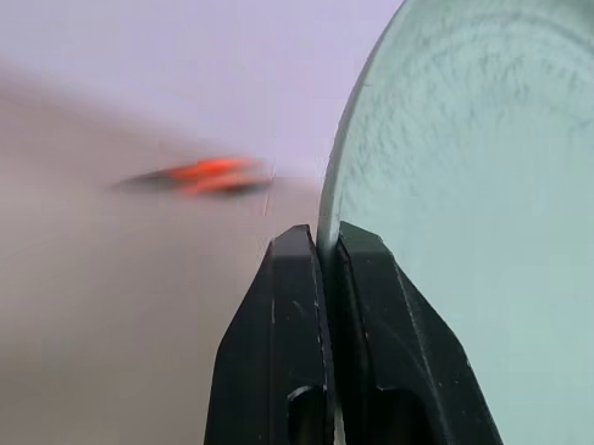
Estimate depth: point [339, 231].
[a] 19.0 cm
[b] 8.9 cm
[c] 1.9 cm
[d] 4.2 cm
[b]
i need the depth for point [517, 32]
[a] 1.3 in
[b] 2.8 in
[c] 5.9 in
[c]
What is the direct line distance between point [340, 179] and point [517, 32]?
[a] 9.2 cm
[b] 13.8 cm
[a]
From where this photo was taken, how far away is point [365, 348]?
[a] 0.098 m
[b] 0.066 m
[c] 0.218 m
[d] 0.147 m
[b]
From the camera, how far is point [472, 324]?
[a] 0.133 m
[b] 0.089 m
[a]
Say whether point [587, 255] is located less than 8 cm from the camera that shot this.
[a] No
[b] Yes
[a]
